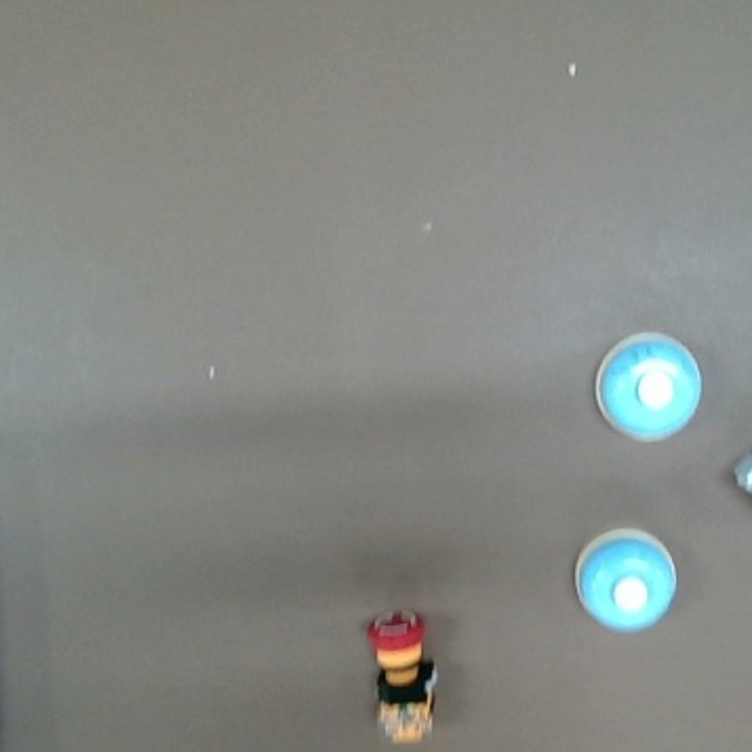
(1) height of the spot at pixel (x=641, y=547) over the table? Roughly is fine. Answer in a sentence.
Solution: Relative to the table, the height of the spot at pixel (x=641, y=547) is 2cm.
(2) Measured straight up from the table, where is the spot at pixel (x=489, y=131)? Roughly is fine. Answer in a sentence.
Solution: Measured up from the table, the spot at pixel (x=489, y=131) is at 0cm.
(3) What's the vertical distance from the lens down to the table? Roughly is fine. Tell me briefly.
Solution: The lens's height over the table is 52cm.
